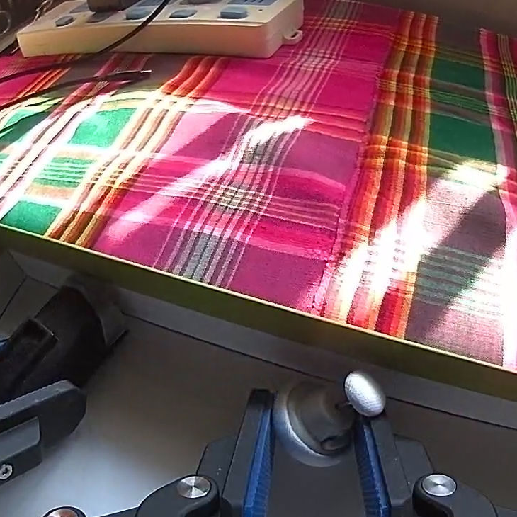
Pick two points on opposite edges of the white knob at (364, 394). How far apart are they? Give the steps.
True span ≈ 1.3 cm
Edges: (348, 374), (379, 414)
Apparent span = √((379 - 348)² + (414 - 374)²) = 51 px
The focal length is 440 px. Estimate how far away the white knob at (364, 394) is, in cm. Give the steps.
Distance from the camera = focal length · true span / apparent span = 440 · 1.3 / 51 = 11.2 cm
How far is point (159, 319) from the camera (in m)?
0.138
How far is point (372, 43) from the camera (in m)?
0.271
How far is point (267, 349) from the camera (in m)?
0.128
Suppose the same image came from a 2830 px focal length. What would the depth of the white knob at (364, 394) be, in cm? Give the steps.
Distance from the camera = focal length · true span / apparent span = 2830 · 1.3 / 51 = 72.1 cm
